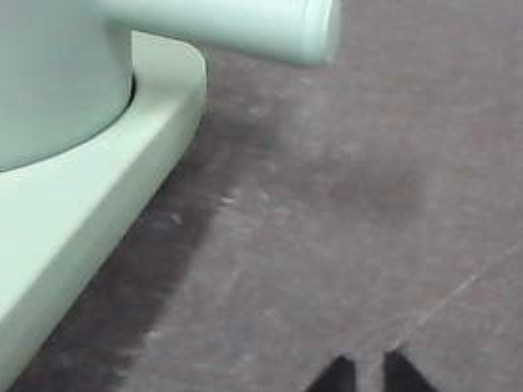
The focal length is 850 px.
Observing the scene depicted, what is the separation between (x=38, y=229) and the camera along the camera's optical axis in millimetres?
282

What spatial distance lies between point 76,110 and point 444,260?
164 mm

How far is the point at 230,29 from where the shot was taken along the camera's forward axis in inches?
11.85

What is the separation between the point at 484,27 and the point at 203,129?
0.265 meters

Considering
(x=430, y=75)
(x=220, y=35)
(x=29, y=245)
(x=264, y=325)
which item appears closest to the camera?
(x=29, y=245)

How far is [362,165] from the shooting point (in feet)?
1.431

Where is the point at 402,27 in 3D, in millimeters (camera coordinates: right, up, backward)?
(101, 122, -607)

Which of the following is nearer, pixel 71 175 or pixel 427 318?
pixel 71 175

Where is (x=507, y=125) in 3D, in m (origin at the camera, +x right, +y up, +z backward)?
(0.142, 0.041, -0.482)

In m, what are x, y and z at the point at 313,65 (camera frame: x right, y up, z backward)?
(0.018, 0.046, -0.300)

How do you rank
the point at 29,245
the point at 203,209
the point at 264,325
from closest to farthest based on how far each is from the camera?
the point at 29,245 < the point at 264,325 < the point at 203,209

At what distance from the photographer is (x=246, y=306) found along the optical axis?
13.36 inches

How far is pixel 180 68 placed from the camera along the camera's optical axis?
0.390 meters

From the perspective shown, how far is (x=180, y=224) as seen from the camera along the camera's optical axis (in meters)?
0.385

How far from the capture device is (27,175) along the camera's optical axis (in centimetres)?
31.0

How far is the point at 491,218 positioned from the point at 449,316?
0.258ft

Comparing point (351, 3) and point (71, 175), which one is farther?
point (351, 3)

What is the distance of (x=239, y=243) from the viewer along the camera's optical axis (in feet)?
1.227

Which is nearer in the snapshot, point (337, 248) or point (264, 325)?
point (264, 325)

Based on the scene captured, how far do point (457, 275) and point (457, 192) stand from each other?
0.224ft

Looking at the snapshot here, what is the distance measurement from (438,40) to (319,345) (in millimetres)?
331

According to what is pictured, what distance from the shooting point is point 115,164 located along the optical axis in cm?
31.9

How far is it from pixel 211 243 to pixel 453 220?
0.375 ft
